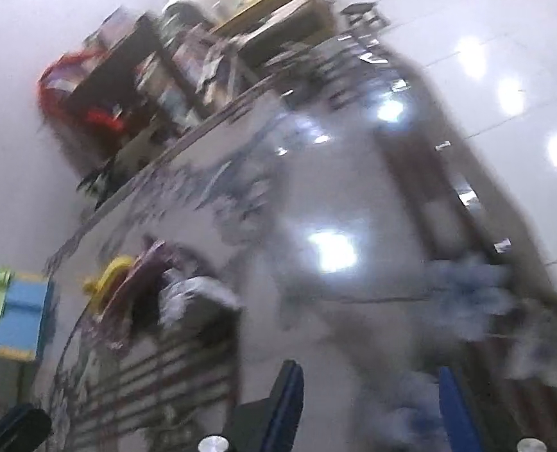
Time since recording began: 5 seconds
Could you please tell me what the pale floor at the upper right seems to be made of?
It seems to be made of glossy tiles.
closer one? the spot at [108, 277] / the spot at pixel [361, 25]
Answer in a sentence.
The spot at [108, 277] is the nearer one.
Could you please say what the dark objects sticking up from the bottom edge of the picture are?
Gripper fingers
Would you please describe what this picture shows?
A blurry, tilted view shows a shiny grey surface with a crumpled whitish and dark item and something yellow on it, a cluttered area behind, a pale floor to the right, and dark gripper fingers at the bottom edge.
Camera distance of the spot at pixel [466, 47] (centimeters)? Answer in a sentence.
The depth is 162.7 cm.
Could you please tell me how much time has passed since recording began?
5 seconds have passed since recording began.
